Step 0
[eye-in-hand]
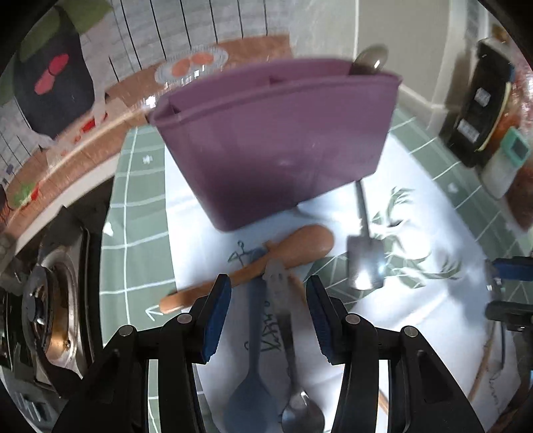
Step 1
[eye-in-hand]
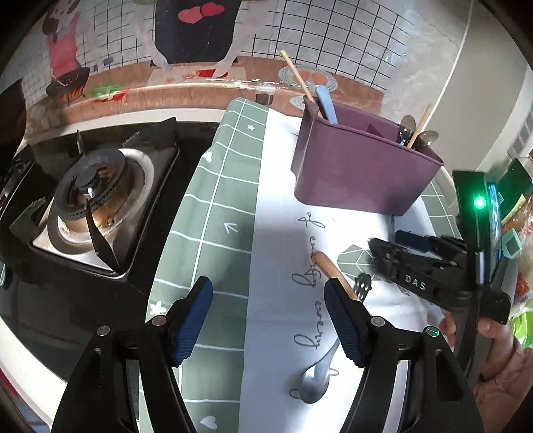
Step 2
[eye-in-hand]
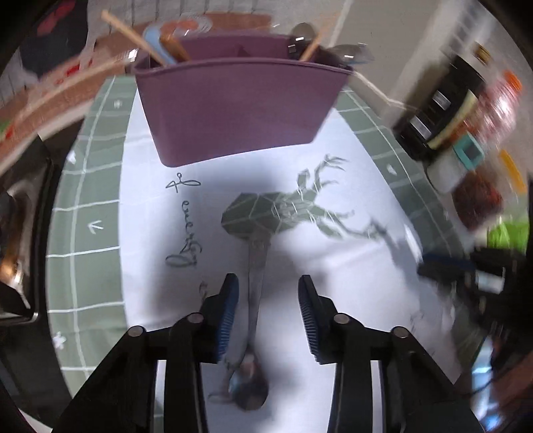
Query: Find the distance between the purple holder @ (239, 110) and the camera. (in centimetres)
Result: Roughly 15.3 cm from the viewpoint.
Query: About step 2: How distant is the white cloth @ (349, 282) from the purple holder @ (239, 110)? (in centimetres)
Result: About 17.3 cm.
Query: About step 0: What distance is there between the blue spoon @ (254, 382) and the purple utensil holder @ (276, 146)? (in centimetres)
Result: About 15.7 cm.
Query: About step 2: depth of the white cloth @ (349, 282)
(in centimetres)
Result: It's about 16.0 cm away.
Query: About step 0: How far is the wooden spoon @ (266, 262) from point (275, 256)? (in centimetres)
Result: That's roughly 0.8 cm.
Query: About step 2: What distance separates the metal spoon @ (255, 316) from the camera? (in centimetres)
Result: It's about 13.7 cm away.
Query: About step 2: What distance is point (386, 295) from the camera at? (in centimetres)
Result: It's 16.1 cm away.
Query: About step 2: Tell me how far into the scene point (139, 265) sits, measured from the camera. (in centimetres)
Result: That's 13.4 cm.
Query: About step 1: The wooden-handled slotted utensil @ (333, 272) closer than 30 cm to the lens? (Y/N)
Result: Y
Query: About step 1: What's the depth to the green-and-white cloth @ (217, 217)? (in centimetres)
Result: It's about 20.6 cm away.
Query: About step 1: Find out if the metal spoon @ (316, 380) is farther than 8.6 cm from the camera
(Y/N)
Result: Y
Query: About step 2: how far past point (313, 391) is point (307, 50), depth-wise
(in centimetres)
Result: Around 4.0 cm deeper.
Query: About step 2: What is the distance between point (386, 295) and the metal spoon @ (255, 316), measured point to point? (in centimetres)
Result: Straight line: 12.2 cm.
